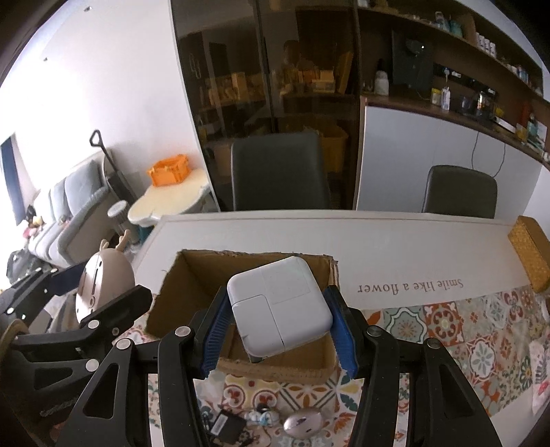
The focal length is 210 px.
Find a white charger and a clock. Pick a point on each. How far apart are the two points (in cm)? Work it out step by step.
White charger: pixel (280, 306), depth ≈ 9.4 cm
Clock: pixel (103, 285), depth ≈ 9.4 cm
Difference in the image plane ≈ 10.8 cm
Depth difference = 9.4 − 9.4 = 0.0 cm
Distance = √(difference in the image plane² + depth difference²) = √(10.8² + 0.0²) = 10.8 cm
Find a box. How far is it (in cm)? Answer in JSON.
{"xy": [193, 285], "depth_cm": 33.7}
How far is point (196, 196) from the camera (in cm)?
121.1
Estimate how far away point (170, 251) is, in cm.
53.2
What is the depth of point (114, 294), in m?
0.099
